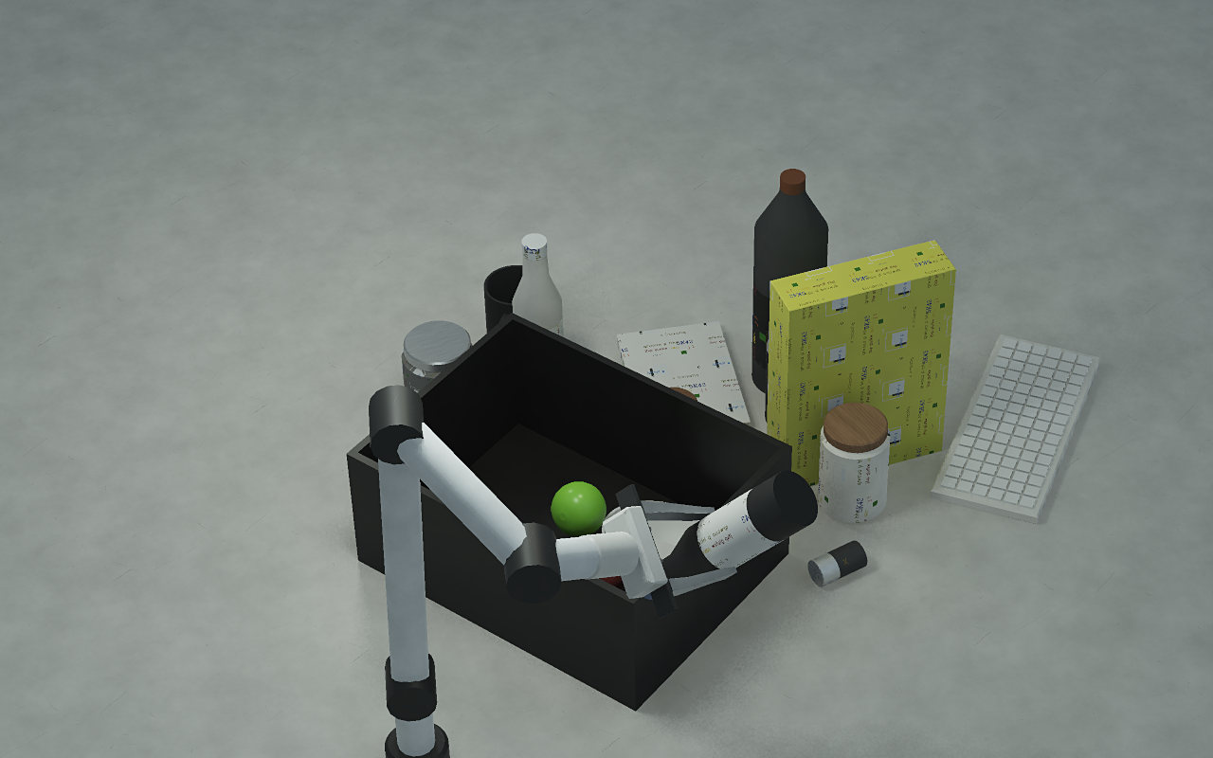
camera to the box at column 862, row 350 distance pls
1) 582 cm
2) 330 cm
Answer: 2
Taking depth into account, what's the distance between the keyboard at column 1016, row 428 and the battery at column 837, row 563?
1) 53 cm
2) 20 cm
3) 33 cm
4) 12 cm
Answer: 3
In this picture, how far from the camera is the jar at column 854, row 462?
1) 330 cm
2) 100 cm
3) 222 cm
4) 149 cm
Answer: 1
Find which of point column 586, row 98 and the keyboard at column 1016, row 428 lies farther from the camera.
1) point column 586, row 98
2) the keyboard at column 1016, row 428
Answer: 1
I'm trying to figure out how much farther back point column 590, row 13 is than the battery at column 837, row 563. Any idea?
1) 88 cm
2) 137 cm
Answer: 1
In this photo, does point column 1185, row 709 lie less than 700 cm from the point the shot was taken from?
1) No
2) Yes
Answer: 2
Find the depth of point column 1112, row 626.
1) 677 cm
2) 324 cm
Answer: 2
